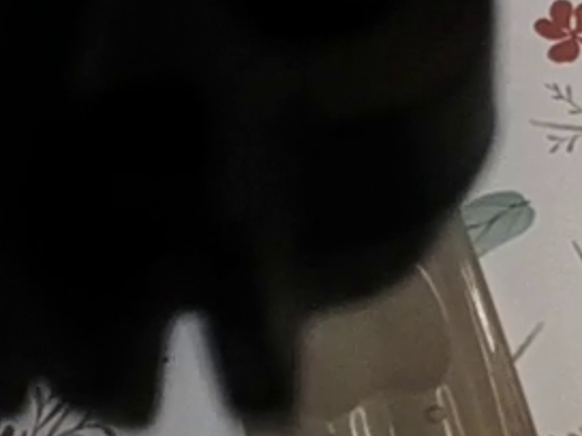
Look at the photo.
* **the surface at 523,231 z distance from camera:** 6 inches
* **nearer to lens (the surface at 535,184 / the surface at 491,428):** the surface at 491,428
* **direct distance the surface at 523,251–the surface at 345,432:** 2 inches
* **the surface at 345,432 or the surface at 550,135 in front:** the surface at 345,432
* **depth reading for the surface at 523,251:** 6 inches
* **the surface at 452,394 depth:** 5 inches
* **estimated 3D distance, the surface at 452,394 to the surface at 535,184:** 2 inches
